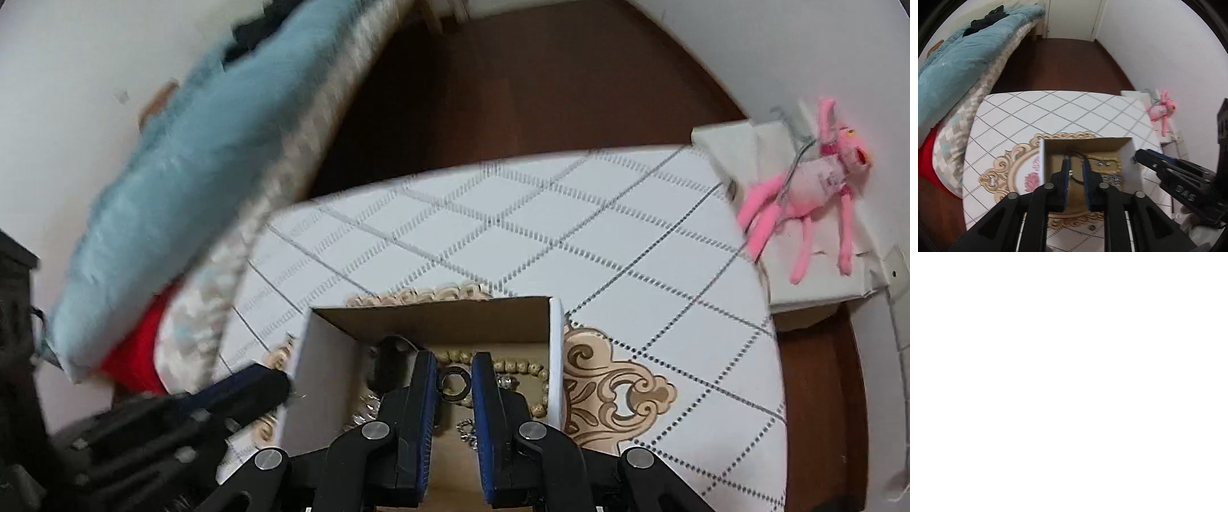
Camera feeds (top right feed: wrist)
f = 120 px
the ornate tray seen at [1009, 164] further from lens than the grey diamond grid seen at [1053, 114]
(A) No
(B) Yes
A
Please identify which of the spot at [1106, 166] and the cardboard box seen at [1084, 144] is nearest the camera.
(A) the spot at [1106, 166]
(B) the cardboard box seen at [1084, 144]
B
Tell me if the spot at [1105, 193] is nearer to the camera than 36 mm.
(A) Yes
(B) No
B
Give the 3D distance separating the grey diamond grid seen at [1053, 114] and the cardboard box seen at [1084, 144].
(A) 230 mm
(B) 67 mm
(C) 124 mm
C
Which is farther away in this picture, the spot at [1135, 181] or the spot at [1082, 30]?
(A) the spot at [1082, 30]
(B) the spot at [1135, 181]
A
